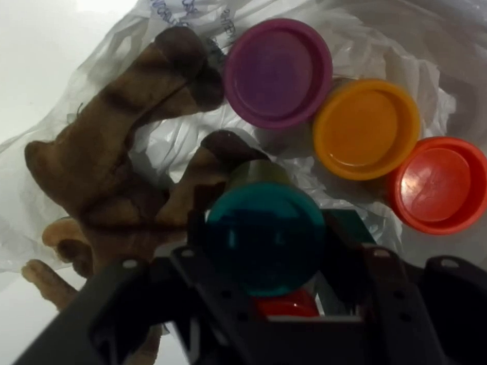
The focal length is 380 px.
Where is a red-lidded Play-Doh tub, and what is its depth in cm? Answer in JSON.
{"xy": [440, 186], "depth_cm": 20.0}
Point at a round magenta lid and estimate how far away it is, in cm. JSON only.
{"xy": [278, 67], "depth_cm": 18.1}
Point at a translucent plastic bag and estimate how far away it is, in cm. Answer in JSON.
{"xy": [431, 42], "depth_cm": 19.1}
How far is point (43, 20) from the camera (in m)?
0.23
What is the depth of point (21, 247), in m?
0.27
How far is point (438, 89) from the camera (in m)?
0.22
